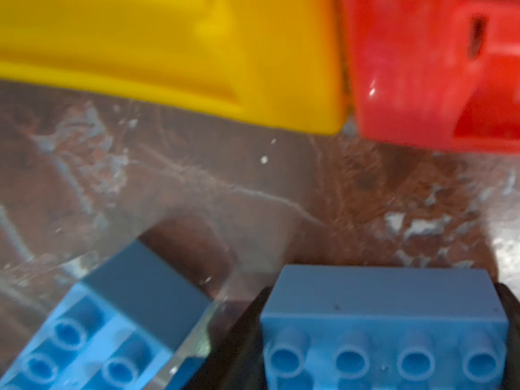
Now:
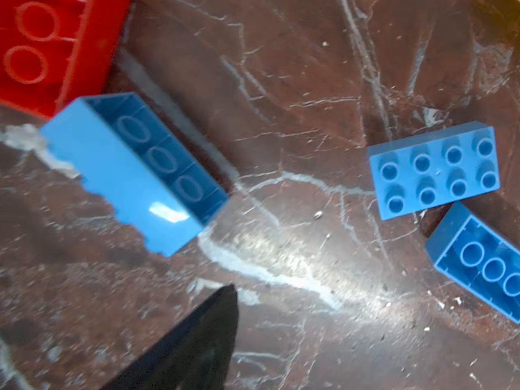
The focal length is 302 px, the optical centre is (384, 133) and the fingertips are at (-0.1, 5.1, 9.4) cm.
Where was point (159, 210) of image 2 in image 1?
out of view
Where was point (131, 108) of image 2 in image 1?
out of view
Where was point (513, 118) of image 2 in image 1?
[185, 199]
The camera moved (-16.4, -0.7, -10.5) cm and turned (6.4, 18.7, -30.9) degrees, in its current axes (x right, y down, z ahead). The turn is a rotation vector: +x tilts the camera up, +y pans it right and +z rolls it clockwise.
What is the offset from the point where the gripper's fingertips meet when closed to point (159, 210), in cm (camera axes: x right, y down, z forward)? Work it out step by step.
In image 1: out of view, so can't triangulate
Depth ≈ 12.1 cm
Right of the camera ≈ -9.0 cm
Down from the camera ≈ 2.9 cm
From the fingertips = (right, down, depth) − fingertips = (-9.0, 2.9, 12.1) − (-0.1, 5.1, 9.4) = (-8.9, -2.2, 2.7) cm
If I closed now, would that point be between the fingertips? no
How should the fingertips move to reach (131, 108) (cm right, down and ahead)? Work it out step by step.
In image 1: out of view, so can't triangulate
Depth ≈ 13.3 cm
Right of the camera = (x − centre x) × depth / focal length = (131 − 384) × 13.3 / 302 = -11.1 cm
Down from the camera = (y − centre y) × depth / focal length = (108 − 133) × 13.3 / 302 = -1.1 cm
From the fingertips = (right, down, depth) − fingertips = (-11.1, -1.1, 13.3) − (-0.1, 5.1, 9.4) = (-11.0, -6.2, 3.9) cm
If I closed now, would that point be between the fingertips? no
